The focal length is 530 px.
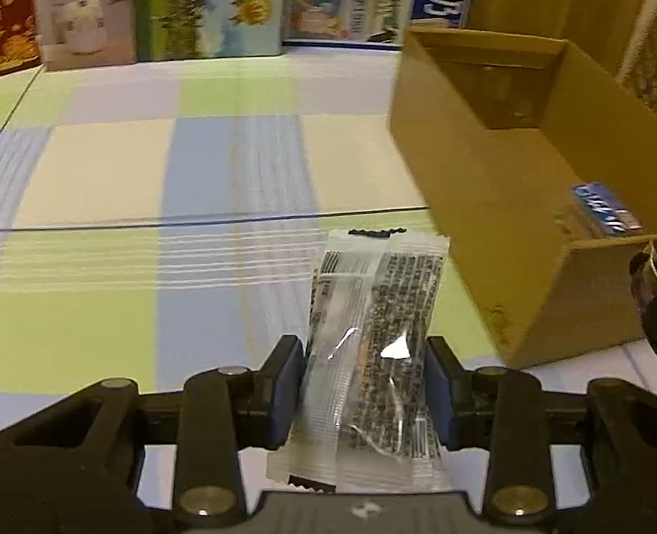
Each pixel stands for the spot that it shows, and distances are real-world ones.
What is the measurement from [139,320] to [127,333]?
0.053ft

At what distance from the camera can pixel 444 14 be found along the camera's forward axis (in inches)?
28.55

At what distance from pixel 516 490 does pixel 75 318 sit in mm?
384

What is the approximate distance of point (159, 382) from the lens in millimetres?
352

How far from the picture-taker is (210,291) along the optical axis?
416 millimetres

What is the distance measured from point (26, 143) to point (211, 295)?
1.024 feet

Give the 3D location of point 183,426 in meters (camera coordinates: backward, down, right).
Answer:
(-0.083, 0.027, -0.024)

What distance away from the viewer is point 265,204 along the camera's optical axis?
1.617 ft

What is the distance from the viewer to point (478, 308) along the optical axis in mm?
421

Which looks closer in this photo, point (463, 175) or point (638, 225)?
point (463, 175)

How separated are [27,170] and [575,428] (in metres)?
0.56

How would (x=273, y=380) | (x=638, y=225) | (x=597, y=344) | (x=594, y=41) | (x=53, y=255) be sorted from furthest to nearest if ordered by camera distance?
(x=594, y=41), (x=638, y=225), (x=53, y=255), (x=597, y=344), (x=273, y=380)

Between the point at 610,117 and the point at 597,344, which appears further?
the point at 610,117

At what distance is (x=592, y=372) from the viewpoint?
38.2cm

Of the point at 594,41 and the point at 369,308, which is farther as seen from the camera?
the point at 594,41

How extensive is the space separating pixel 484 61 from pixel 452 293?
0.28 m

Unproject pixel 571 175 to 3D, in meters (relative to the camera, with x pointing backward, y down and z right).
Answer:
(-0.577, -0.105, 0.285)

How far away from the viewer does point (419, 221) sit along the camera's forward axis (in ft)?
1.63

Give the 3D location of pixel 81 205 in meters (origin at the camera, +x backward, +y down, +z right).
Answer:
(-0.465, -0.053, -0.234)

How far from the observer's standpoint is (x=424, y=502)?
2.51 inches

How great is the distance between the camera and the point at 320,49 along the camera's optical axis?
2.428ft

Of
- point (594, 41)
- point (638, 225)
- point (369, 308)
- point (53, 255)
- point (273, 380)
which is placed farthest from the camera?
point (594, 41)

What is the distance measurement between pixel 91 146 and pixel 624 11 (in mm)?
1022
